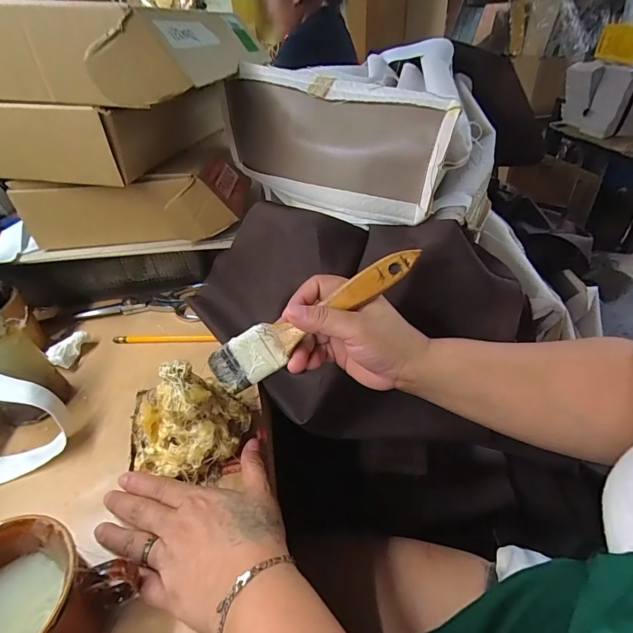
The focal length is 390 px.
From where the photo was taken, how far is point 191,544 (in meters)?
0.25

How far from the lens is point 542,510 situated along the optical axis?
0.50m

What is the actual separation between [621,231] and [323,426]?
8.048 feet

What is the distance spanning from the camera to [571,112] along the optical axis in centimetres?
154.4

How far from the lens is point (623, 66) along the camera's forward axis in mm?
1342

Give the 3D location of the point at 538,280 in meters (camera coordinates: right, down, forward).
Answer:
(0.236, -0.038, 0.415)

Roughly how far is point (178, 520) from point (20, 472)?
0.576 ft

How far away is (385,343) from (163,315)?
0.34 metres

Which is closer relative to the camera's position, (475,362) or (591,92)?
(475,362)

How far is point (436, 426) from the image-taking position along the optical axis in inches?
15.17

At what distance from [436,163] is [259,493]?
295 millimetres

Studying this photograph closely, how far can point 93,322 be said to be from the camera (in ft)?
1.62

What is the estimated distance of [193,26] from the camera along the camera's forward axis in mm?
368

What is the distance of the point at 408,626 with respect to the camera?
32.5 cm

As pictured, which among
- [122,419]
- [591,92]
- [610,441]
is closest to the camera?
[610,441]

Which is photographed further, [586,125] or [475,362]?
[586,125]

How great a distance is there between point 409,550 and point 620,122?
5.670 feet

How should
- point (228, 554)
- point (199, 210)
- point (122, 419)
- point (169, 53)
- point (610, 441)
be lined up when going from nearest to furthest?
point (228, 554)
point (610, 441)
point (169, 53)
point (122, 419)
point (199, 210)

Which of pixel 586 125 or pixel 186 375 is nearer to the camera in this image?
pixel 186 375

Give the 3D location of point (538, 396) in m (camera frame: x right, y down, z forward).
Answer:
(0.160, 0.058, 0.280)

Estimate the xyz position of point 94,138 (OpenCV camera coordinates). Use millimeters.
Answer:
(-205, -164, 360)

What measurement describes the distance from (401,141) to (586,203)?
5.661ft

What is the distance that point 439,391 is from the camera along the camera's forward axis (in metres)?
0.29
